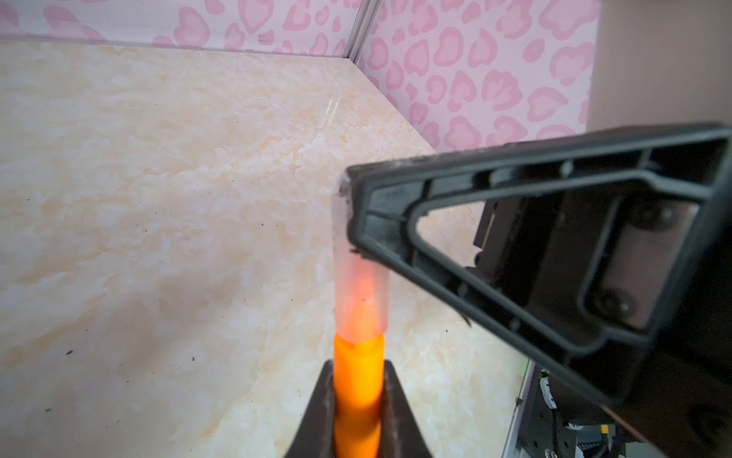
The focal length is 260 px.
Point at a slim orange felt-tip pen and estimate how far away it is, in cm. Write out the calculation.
Location: (362, 437)
Edge pixels: (336, 326), (387, 325)
Size in pixels = sqrt((387 - 336)^2 + (326 - 325)^2) = 51 px
True size: about 1.4 cm
Depth = focal length * true size / size in pixels = 260 * 1.4 / 51 = 7.1 cm
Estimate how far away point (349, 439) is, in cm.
6.5
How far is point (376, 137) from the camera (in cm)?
53.8
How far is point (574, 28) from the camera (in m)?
0.45
